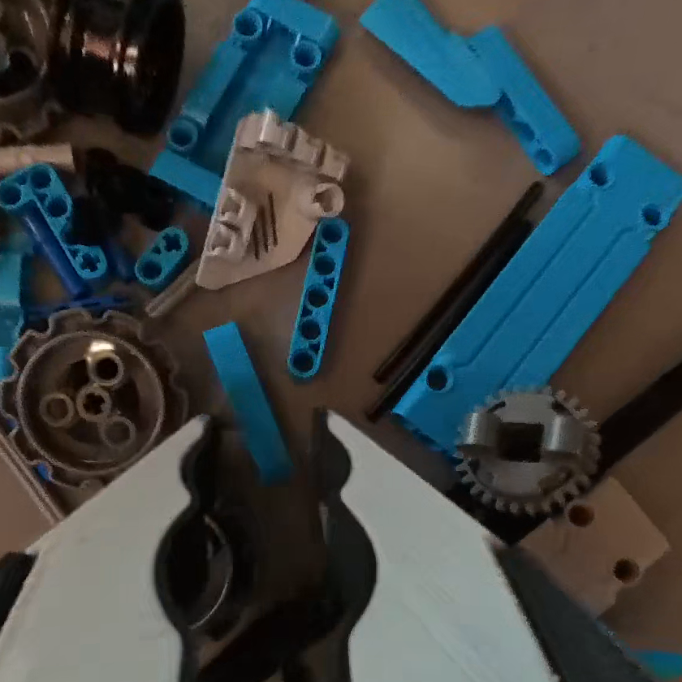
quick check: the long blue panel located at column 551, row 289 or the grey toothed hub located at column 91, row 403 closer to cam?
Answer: grey toothed hub
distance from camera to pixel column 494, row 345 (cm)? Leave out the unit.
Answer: 16.2
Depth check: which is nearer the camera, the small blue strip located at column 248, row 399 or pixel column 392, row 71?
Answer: small blue strip located at column 248, row 399
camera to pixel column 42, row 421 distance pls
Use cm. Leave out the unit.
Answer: 13.7
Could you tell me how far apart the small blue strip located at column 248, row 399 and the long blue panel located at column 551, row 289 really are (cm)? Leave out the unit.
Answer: 7.7
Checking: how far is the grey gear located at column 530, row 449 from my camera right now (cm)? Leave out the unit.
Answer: 14.7
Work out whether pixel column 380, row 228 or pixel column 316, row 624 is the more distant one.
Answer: pixel column 380, row 228
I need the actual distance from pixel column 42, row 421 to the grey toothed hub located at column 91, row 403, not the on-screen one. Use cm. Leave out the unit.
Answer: 1.1
